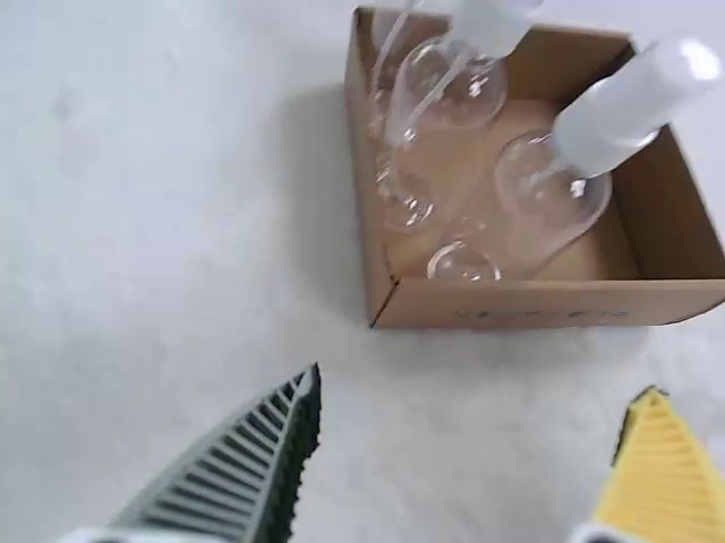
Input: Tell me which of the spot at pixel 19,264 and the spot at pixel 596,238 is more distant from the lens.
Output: spot at pixel 596,238
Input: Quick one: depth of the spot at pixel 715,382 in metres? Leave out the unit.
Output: 0.239
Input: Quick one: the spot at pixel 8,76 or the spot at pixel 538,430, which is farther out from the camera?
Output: spot at pixel 8,76
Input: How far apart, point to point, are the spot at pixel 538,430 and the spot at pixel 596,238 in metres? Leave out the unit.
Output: 0.105
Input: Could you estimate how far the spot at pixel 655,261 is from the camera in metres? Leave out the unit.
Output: 0.245
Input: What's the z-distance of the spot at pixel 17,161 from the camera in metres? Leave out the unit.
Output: 0.231
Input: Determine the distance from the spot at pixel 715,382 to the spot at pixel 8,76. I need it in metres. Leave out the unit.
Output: 0.368
